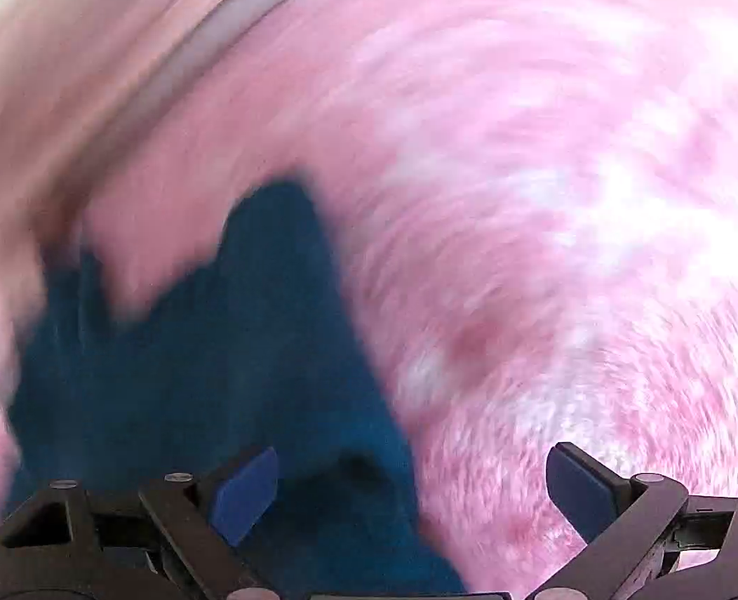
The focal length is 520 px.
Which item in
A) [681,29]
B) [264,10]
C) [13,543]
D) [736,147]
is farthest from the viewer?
[264,10]

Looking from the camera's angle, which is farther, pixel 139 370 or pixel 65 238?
pixel 65 238

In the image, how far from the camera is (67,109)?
44.5 cm

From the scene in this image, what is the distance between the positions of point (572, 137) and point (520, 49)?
95 mm

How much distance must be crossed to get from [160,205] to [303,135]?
15.1 centimetres

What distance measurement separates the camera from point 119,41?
1.428 ft

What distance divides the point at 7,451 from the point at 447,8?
22.74 inches

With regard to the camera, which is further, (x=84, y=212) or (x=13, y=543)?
(x=84, y=212)

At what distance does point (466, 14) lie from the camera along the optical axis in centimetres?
34.7

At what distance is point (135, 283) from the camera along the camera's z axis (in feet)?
1.240

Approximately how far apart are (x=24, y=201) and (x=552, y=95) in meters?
0.502

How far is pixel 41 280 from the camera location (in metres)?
0.453

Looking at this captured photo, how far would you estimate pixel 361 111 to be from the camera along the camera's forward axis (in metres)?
0.347

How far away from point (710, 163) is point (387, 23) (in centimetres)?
28.7

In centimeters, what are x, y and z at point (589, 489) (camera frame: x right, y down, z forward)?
(4.6, 3.9, 9.7)

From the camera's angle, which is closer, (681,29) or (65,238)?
(681,29)

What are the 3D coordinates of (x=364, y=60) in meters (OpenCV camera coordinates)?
(-0.006, -0.186, 0.377)

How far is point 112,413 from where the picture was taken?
12.50 inches

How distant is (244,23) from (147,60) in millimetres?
116

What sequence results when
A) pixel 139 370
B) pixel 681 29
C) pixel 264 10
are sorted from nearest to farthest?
pixel 681 29, pixel 139 370, pixel 264 10

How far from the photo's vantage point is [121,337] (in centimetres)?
34.8

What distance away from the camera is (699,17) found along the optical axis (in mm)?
243

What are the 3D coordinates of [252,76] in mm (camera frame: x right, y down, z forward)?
(-112, -210, 454)
